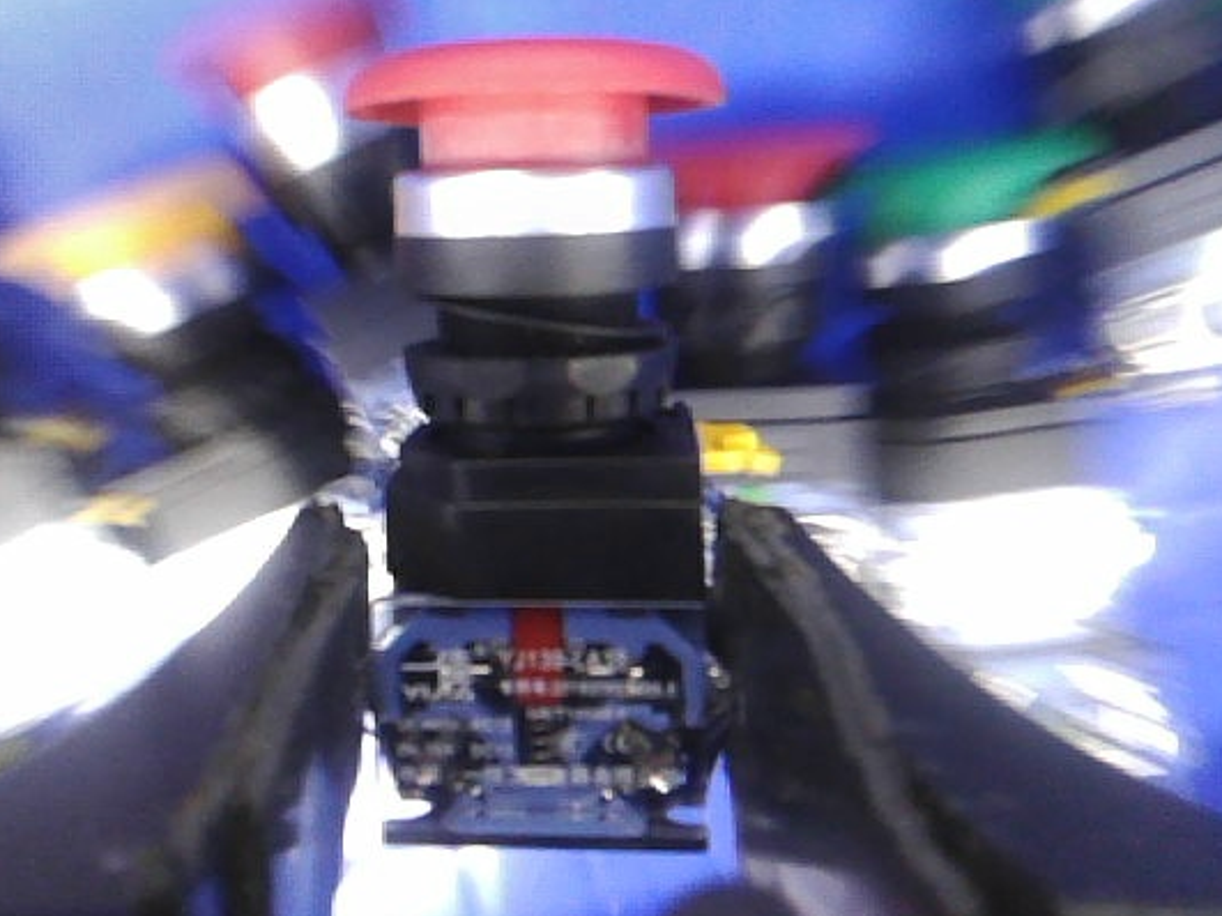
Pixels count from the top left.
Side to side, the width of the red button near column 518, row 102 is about 12 millimetres.
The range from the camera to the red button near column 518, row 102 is 108 millimetres.
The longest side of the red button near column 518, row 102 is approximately 38 millimetres.
